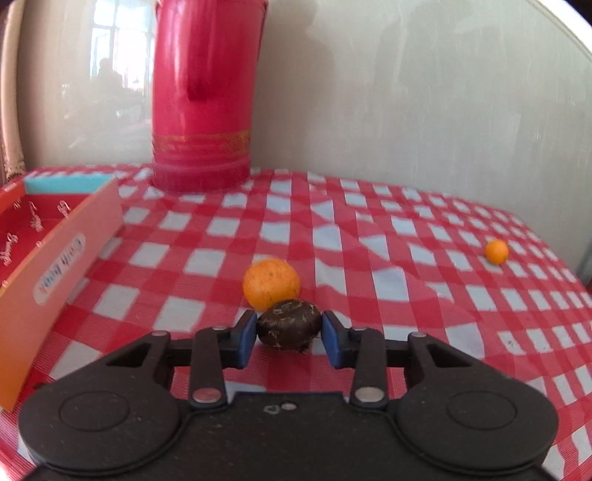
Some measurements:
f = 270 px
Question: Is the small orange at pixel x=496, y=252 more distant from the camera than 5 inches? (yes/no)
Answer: yes

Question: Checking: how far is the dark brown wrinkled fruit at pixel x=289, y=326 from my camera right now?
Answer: Approximately 12.4 centimetres.

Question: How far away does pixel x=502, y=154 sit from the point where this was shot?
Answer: That's 41.7 centimetres.

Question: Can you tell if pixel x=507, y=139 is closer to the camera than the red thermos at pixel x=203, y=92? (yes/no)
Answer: no

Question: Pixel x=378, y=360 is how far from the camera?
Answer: The camera is 7.3 centimetres from pixel x=378, y=360.

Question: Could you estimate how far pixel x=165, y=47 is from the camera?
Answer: 24.1 centimetres, roughly.

